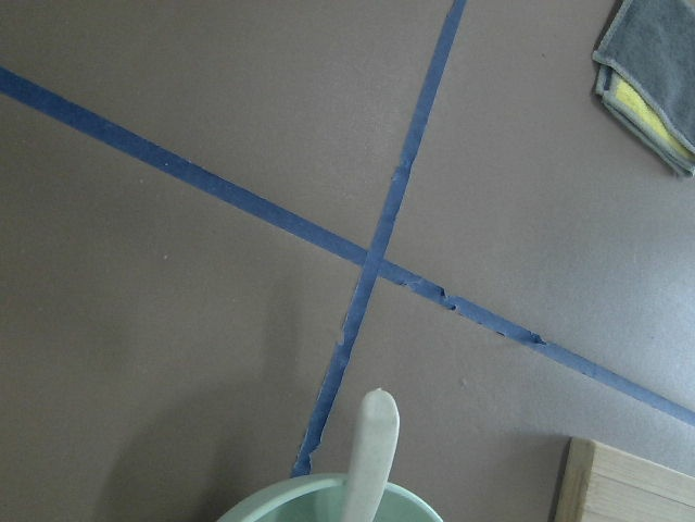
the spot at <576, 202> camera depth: 35 cm
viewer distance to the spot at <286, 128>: 26 cm
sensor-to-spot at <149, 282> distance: 22 cm
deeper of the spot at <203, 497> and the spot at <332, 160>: the spot at <332, 160>
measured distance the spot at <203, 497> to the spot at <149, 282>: 10 cm
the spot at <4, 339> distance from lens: 20 cm
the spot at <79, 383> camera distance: 21 cm
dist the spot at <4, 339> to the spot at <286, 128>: 15 cm
